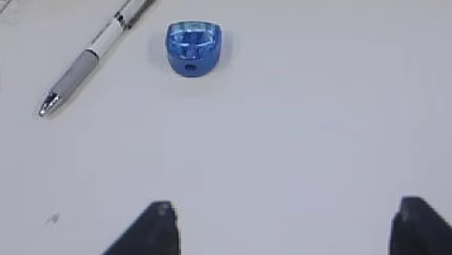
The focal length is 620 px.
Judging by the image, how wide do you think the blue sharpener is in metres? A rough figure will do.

roughly 0.04 m

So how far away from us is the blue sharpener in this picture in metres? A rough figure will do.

It's roughly 0.42 m from the lens.

